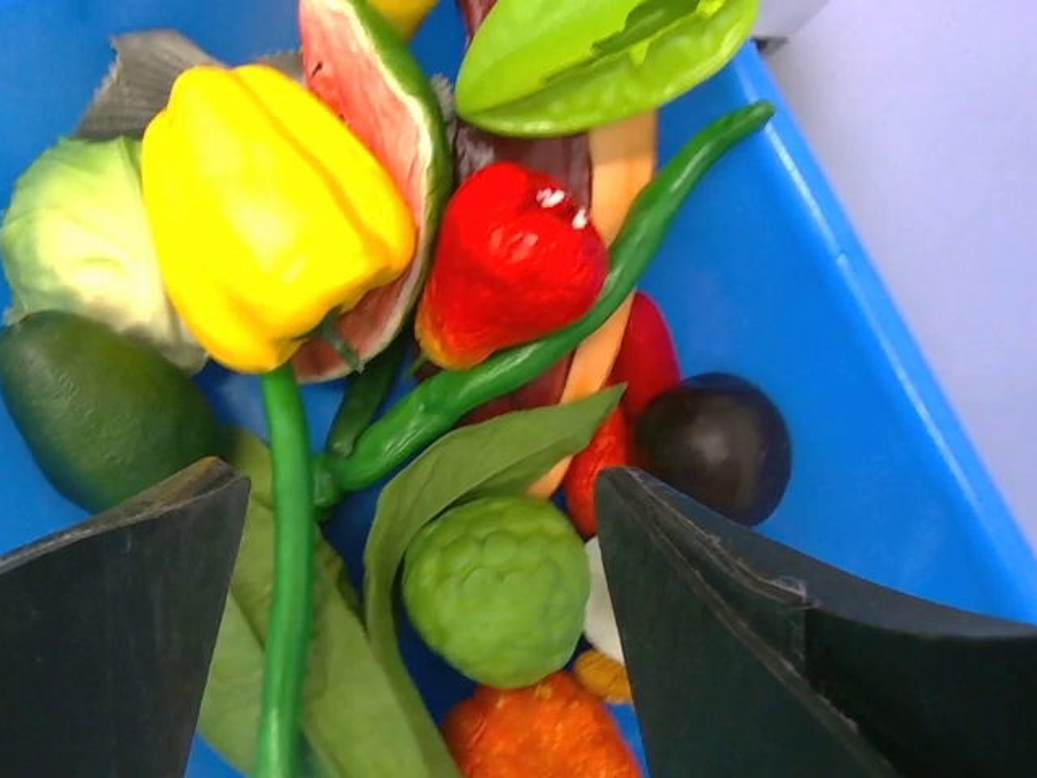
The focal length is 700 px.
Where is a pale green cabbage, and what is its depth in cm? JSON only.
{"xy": [73, 239], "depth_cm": 23.2}
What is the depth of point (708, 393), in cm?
27.8
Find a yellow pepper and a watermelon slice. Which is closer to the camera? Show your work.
Yellow pepper: at (279, 214), depth ≈ 19.6 cm
Watermelon slice: at (365, 76), depth ≈ 23.8 cm
Depths: 19.6 < 23.8
Closer: yellow pepper
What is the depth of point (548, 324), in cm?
23.3
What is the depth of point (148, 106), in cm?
24.1
